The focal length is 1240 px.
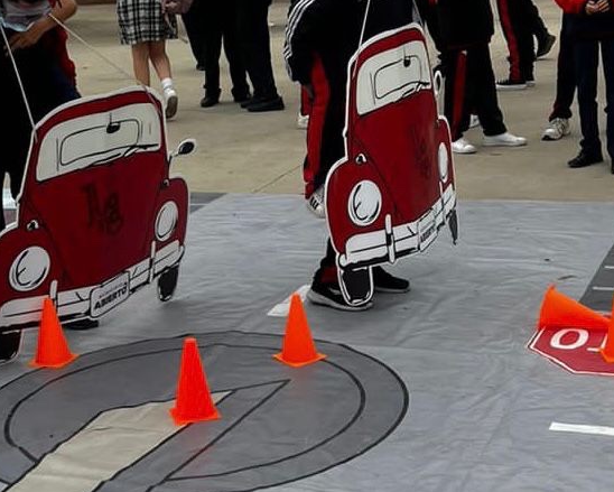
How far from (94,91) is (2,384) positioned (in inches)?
285

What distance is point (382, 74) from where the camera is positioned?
5.28 meters

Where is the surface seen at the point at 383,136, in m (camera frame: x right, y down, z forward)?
(0.33, -0.47, 5.32)

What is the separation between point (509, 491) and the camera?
381cm

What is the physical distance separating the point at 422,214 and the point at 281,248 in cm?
131

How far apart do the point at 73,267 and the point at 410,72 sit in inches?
66.9

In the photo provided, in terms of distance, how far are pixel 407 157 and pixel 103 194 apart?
52.6 inches

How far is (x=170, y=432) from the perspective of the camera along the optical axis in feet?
14.2

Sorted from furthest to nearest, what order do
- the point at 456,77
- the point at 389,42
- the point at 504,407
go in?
the point at 456,77 > the point at 389,42 > the point at 504,407

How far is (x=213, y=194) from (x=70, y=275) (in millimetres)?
2947

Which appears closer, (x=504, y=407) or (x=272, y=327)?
(x=504, y=407)

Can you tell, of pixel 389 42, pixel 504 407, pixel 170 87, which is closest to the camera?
pixel 504 407

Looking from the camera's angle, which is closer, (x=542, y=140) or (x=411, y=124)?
(x=411, y=124)

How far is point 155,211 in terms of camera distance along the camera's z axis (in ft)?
17.8

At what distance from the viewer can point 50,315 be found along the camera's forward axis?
5.02 m

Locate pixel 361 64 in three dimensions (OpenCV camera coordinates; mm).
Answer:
(228, -762, 5150)

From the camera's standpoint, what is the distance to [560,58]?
8.61 m

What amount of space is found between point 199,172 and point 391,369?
403 cm

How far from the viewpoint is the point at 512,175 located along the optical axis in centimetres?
795

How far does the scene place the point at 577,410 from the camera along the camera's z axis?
4.36 meters

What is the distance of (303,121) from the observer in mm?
9860

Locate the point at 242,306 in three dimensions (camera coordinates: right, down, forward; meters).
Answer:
(-0.30, 0.28, 5.73)

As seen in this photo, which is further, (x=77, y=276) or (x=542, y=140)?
(x=542, y=140)
